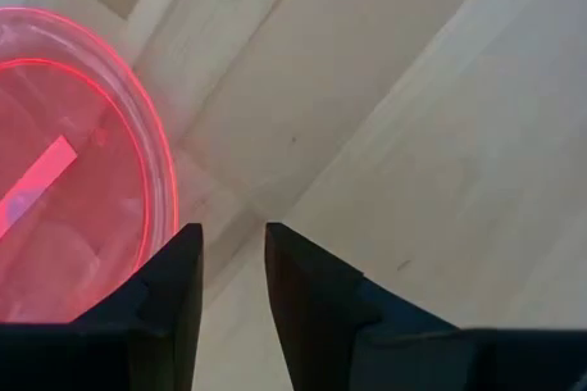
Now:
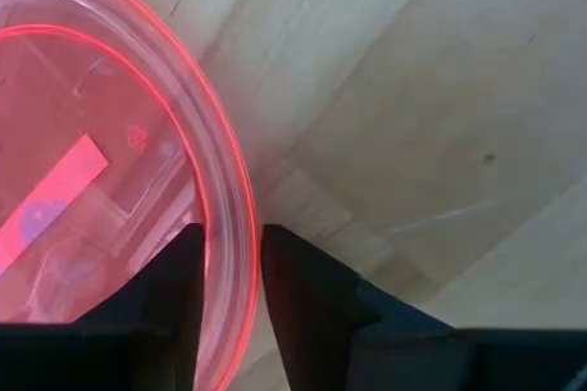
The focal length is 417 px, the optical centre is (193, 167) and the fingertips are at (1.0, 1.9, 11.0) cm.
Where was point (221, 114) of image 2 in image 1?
[154, 114]
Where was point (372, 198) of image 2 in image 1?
[229, 170]
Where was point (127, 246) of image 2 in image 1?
[88, 221]
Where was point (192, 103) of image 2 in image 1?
[136, 108]
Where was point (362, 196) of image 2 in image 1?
[223, 170]
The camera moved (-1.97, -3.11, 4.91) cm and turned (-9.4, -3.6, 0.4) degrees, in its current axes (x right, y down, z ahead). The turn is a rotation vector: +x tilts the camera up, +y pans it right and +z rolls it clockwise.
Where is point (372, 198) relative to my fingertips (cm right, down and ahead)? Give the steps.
Same point in image 1: (229, 170)
Lens distortion: small
Without the rotation = (229, 170) rotated by (9.4, 3.6, -0.4) degrees = (256, 100)
Disparity in x = 256 - 372 = -116 px
Pixels from centre = 256 - 193 = 63 px
Depth = (focal length × move right - pixels from centre × move ahead) / disparity = (417 × (-1.97) - 63 × 4.91) / (-116) = (-821.49 - 309.33) / (-116) = -1130.82 / (-116) = 9.7 cm
Right of the camera = (x - centre x) × depth / focal length = (372 - 193) × 9.7 / 417 = 4.2 cm
Down from the camera = (y - centre y) × depth / focal length = (198 - 167) × 9.7 / 417 = 0.7 cm
Offset = (right, down, depth) - fingertips = (4.2, 0.7, 9.7) - (1.0, 1.9, 11.0) = (3.2, -1.2, -1.3) cm
Would closing now pinch that exact spot? maybe
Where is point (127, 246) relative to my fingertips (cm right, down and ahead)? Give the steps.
Same point in image 1: (88, 221)
Lens distortion: small
Without the rotation = (88, 221) rotated by (9.4, 3.6, -0.4) degrees = (116, 153)
Disparity in y = 153 - 246 = -93 px
Pixels from centre = 153 - 167 = -14 px
Depth = (focal length × move down - pixels from centre × move ahead) / disparity = (417 × (-3.11) - (-14) × 4.91) / (-93) = (-1296.87 - (-68.74)) / (-93) = -1228.13 / (-93) = 13.2 cm
Right of the camera = (x - centre x) × depth / focal length = (127 - 193) × 13.2 / 417 = -2.1 cm
Down from the camera = (y - centre y) × depth / focal length = (246 - 167) × 13.2 / 417 = 2.5 cm
Offset = (right, down, depth) - fingertips = (-2.1, 2.5, 13.2) - (1.0, 1.9, 11.0) = (-3.1, 0.6, 2.2) cm
Would closing now pinch that exact spot? no
